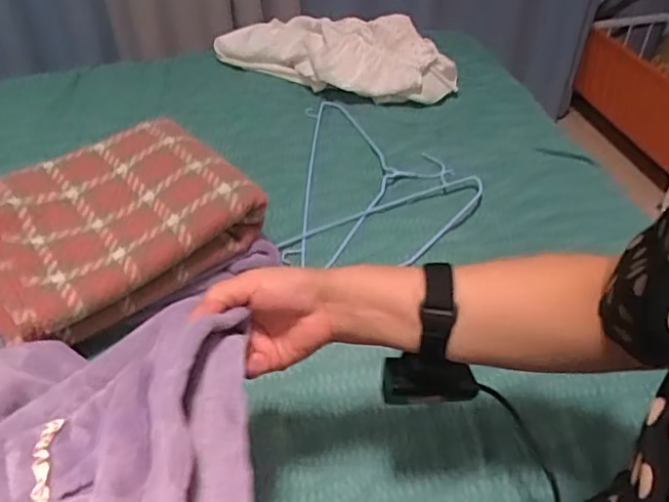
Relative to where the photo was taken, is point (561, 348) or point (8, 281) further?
point (8, 281)

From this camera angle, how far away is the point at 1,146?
3.294 ft

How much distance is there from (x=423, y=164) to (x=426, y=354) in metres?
0.54

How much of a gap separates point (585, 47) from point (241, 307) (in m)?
2.02

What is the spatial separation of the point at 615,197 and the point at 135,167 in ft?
2.17

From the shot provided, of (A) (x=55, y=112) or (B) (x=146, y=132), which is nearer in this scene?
(B) (x=146, y=132)

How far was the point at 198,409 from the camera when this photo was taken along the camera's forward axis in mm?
359

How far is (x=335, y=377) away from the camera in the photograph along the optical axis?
622 millimetres

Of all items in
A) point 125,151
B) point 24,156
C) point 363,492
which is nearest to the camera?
point 363,492

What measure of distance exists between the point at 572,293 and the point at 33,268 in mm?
526

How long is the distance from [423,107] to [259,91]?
30.8 cm

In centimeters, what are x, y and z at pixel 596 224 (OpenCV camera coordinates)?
(35.4, -3.7, 82.2)

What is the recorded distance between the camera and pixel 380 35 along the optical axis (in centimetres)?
104.3

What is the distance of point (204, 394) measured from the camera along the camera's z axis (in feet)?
1.20

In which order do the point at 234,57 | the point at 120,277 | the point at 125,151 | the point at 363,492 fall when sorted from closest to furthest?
the point at 363,492
the point at 120,277
the point at 125,151
the point at 234,57

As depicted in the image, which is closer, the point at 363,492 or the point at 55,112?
the point at 363,492

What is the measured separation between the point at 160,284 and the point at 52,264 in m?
0.12

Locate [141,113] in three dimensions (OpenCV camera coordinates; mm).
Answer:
(-365, -259, 1098)

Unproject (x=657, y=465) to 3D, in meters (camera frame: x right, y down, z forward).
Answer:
(0.118, 0.078, 0.223)

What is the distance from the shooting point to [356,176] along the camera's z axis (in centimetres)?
90.9

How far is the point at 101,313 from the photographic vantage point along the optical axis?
0.63m

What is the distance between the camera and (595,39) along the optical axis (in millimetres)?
2078

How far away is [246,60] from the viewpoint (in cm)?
115.8
